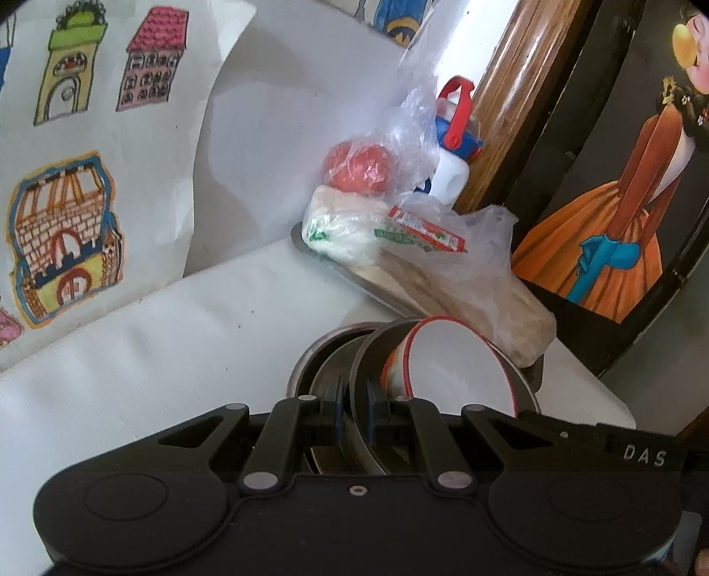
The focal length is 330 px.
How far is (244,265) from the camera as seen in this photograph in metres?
0.284

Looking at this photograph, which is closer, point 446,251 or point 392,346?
point 392,346

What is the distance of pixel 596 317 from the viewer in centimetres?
84.4

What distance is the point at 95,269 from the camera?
16.4cm

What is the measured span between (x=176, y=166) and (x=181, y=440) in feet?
0.602

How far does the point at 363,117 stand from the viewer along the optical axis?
314 millimetres

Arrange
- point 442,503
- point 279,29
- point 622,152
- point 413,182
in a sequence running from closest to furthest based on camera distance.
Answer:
point 442,503 → point 279,29 → point 413,182 → point 622,152

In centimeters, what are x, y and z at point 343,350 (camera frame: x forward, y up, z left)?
(21.2, -2.9, 0.9)

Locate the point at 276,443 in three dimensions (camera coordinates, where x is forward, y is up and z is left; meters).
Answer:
(0.074, -0.033, 0.020)

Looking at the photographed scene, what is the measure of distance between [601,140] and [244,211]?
709 millimetres

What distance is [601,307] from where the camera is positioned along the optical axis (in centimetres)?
81.4

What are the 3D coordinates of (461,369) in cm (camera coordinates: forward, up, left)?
(18.4, -3.7, -6.1)

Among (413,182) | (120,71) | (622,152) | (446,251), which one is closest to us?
(120,71)

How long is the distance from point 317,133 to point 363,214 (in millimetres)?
93

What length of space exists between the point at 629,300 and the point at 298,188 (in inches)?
41.61

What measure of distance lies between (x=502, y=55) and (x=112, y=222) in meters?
0.466

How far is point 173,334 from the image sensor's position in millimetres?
205

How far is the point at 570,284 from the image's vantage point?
75.6cm

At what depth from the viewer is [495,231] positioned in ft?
1.043

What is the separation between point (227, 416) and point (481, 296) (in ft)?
0.842

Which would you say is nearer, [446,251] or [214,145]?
[214,145]

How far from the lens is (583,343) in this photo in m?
0.924

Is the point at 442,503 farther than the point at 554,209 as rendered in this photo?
No
